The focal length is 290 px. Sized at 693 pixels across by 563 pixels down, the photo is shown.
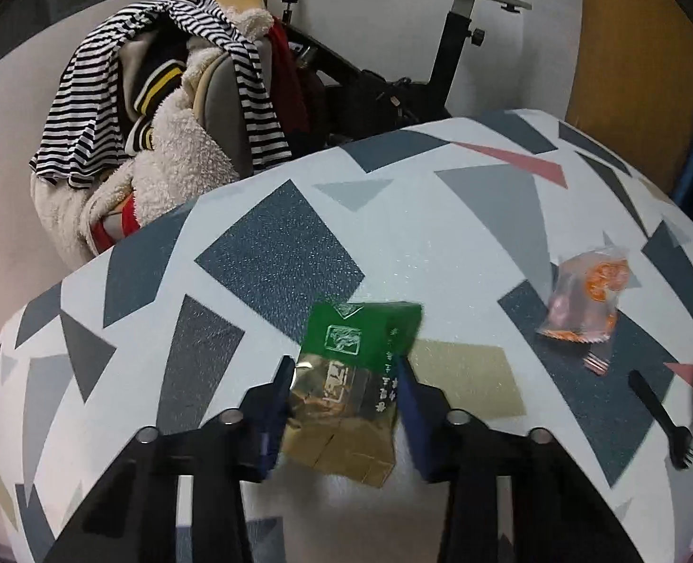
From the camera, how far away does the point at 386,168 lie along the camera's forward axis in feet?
0.806

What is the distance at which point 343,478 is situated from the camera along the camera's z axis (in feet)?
0.359

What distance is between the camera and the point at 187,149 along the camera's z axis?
0.306 metres

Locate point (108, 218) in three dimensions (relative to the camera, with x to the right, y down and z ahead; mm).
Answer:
(-427, -117, 386)

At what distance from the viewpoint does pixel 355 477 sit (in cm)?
10.5

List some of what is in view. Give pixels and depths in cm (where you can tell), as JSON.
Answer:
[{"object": "patterned table", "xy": [439, 218], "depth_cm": 20.1}, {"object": "black plastic fork", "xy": [660, 417]}, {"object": "small pinkish scrap", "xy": [595, 362]}, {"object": "exercise bike", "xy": [392, 85], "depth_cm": 53.1}]

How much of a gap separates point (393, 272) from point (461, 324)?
0.171ft

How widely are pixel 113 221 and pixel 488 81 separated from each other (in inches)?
44.47

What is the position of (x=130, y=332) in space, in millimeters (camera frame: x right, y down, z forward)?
(-157, 36, 168)

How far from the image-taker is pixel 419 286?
0.549 feet

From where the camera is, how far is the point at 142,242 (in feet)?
0.749

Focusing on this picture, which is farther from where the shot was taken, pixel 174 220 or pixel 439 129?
pixel 439 129

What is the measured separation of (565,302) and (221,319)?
20.4 cm

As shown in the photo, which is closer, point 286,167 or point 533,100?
point 286,167

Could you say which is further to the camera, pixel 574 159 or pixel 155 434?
pixel 574 159

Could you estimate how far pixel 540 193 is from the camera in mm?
210

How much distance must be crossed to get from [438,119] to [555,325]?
777mm

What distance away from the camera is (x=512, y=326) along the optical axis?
0.144m
